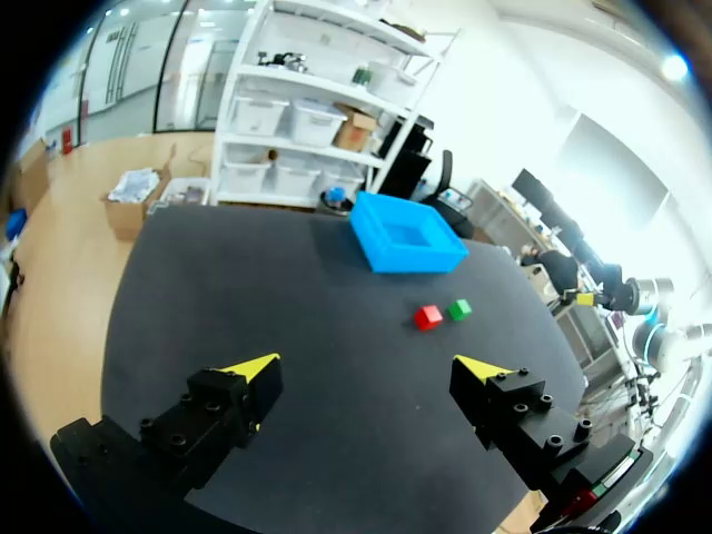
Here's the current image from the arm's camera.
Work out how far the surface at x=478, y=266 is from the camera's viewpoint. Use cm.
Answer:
64.9
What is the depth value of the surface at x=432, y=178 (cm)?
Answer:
226.0
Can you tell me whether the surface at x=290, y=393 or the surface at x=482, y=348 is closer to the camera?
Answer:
surface at x=290, y=393
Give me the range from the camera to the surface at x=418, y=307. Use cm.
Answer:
41.3
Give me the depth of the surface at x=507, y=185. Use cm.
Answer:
276.8
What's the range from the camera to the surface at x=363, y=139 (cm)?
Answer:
133.9
